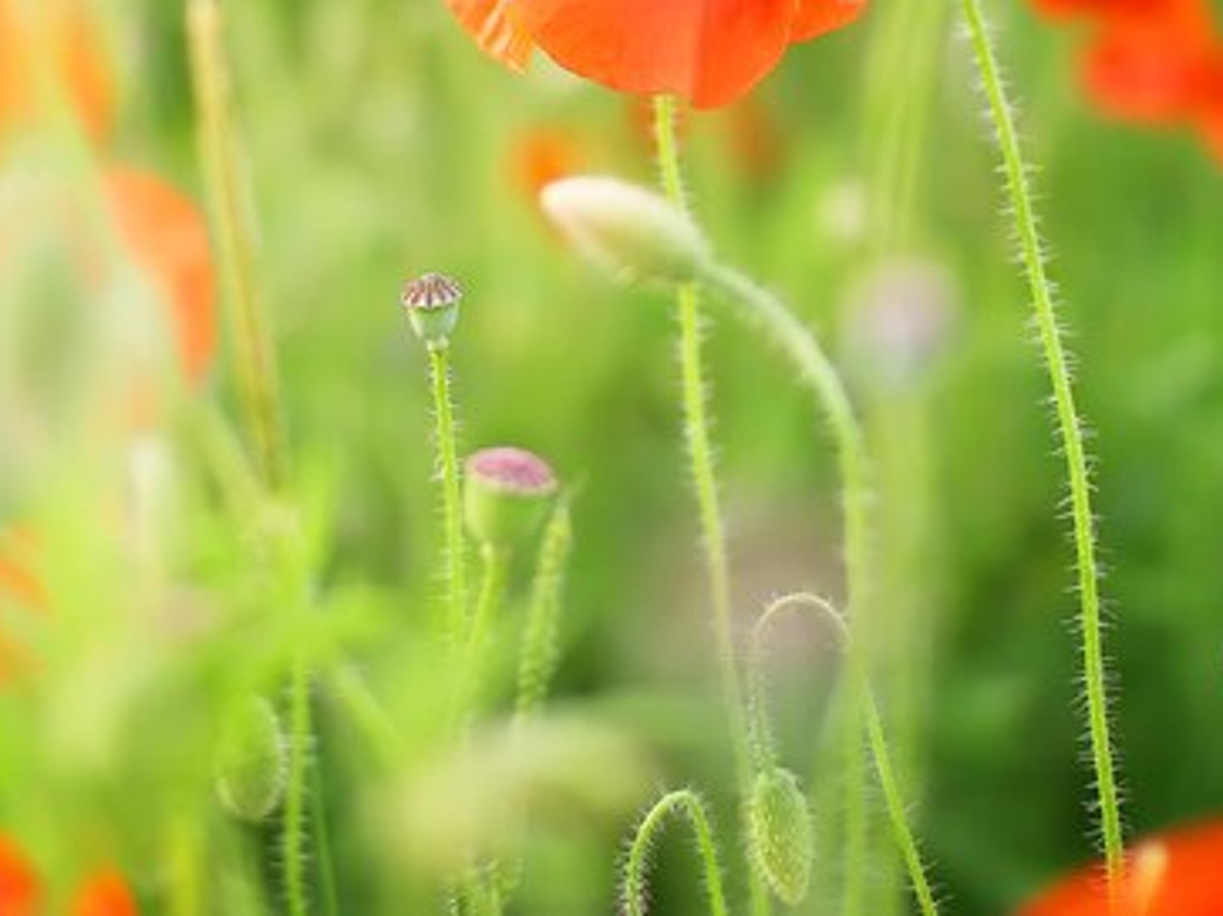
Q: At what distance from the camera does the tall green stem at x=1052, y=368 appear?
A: That's 522 millimetres.
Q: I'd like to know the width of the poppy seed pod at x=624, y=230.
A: Around 12 millimetres, I'd say.
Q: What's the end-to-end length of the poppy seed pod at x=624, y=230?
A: 25 millimetres or so.
